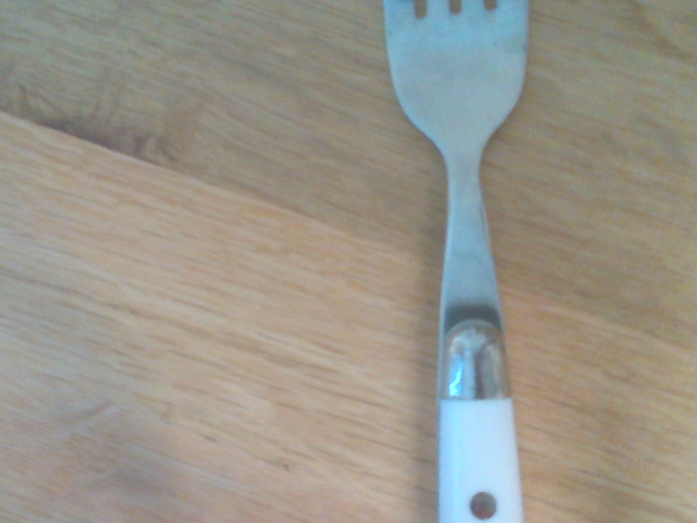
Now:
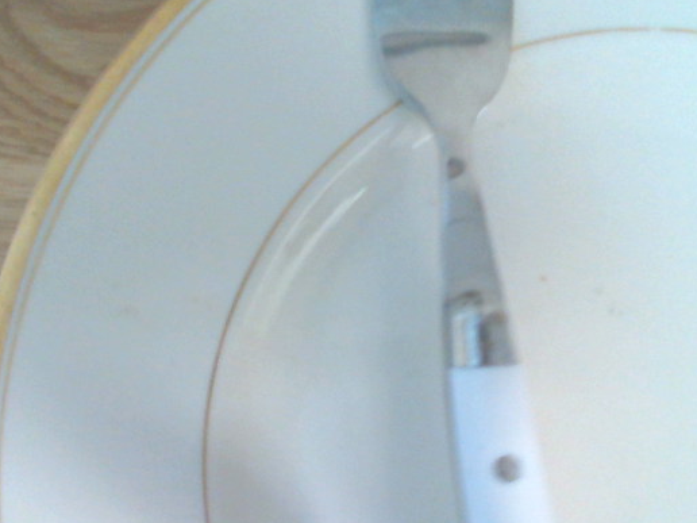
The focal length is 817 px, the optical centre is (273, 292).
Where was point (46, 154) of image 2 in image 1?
out of view
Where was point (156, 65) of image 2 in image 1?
out of view
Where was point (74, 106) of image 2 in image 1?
out of view
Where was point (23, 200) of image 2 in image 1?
out of view
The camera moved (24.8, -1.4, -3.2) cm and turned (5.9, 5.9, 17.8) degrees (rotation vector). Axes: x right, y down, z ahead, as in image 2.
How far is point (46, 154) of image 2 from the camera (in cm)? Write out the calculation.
In image 1: out of view, so can't triangulate
Depth ~ 18.5 cm
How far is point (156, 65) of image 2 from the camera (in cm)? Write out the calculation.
In image 1: out of view, so can't triangulate
Depth ~ 15.9 cm
